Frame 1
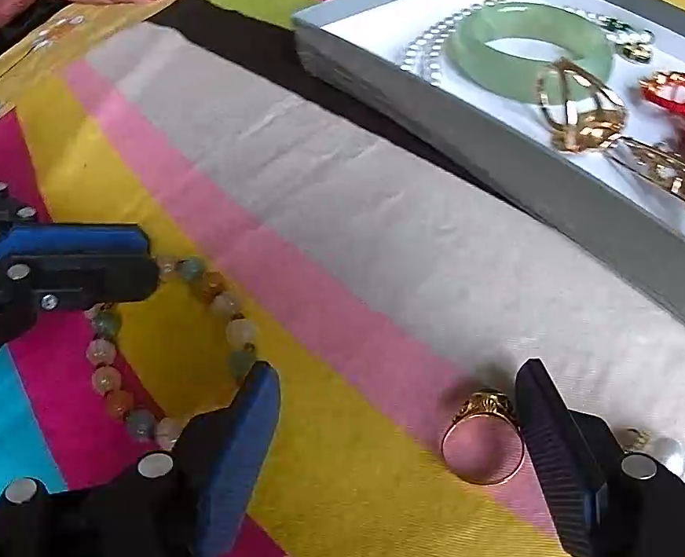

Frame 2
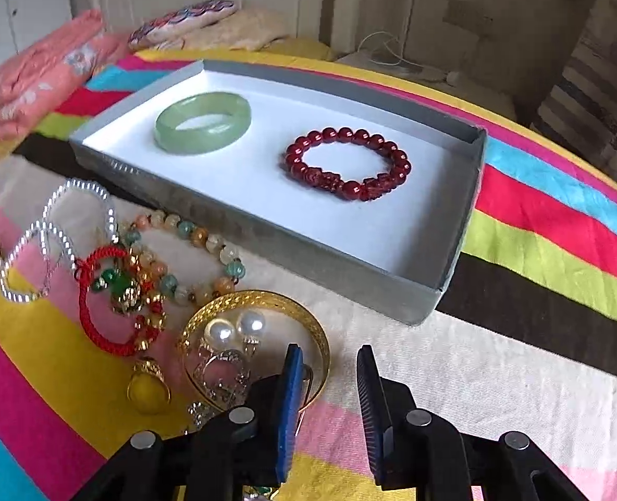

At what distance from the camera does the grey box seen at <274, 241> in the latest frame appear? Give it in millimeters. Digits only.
145
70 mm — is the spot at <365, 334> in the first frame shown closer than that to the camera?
no
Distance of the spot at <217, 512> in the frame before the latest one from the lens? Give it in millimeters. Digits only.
76
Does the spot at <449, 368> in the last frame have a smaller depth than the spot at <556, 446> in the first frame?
no
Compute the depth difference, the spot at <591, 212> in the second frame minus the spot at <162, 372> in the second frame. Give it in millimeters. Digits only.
87
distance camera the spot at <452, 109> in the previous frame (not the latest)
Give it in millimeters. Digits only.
155
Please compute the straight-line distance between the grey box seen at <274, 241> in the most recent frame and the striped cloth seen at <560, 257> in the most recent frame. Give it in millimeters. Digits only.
191
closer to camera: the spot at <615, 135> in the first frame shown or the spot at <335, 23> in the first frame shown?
spot at <615, 135> in the first frame shown
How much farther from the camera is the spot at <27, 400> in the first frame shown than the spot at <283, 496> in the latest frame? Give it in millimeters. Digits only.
53
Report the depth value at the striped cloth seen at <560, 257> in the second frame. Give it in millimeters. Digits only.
172
